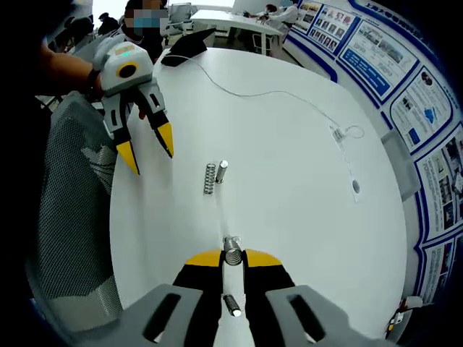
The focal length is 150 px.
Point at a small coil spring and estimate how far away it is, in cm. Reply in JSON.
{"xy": [210, 178], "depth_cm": 25.8}
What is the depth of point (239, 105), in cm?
34.9
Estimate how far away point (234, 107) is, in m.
0.342
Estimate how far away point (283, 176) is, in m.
0.296
